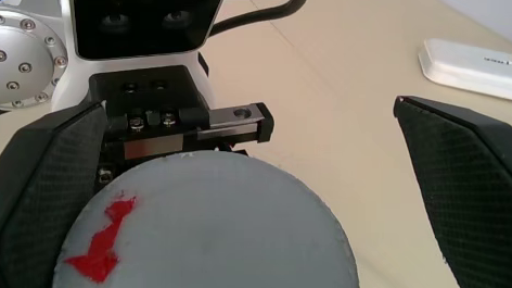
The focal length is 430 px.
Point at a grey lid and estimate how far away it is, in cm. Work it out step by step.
Position in the image: (232, 252)
Edges: (63, 247), (349, 247)
Apparent size = 349 - 63 = 286 px
Actual size ≈ 4.8 cm
Depth = focal length × actual size / apparent size = 430 × 4.8 / 286 = 7.2 cm
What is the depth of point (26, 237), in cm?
6.2
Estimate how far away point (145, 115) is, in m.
0.145
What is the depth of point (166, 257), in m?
0.069
